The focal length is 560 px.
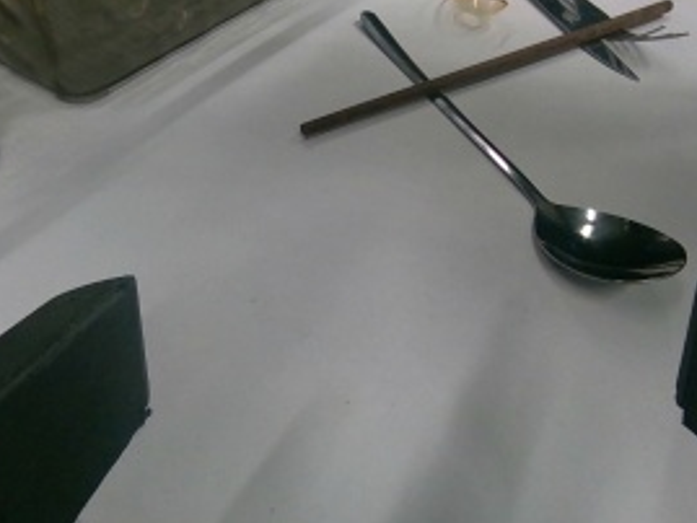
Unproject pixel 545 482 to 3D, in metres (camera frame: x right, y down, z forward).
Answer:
(0.049, 0.055, 0.139)

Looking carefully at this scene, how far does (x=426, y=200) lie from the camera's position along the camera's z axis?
0.197 metres

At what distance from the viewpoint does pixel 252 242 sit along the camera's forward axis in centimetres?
17.5

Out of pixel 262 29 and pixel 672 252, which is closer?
pixel 672 252

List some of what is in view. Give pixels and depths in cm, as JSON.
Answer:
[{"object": "table", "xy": [330, 337], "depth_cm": 15.7}, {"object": "spoon", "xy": [589, 234], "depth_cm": 18.1}]

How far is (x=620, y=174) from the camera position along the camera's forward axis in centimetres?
22.1

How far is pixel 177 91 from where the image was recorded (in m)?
0.216

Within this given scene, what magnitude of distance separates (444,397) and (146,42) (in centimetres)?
17.0

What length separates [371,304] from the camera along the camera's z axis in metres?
0.166

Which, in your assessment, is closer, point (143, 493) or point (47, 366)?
point (47, 366)

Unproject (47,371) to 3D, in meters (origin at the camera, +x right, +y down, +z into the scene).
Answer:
(-0.034, 0.012, 0.064)

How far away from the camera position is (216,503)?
0.414ft

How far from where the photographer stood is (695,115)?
0.845ft

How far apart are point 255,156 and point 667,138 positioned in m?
0.179

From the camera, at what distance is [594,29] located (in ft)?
0.946

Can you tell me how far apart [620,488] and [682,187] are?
0.446ft

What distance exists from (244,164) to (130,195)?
39 millimetres

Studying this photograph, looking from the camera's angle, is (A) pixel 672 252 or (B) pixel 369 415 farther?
(A) pixel 672 252
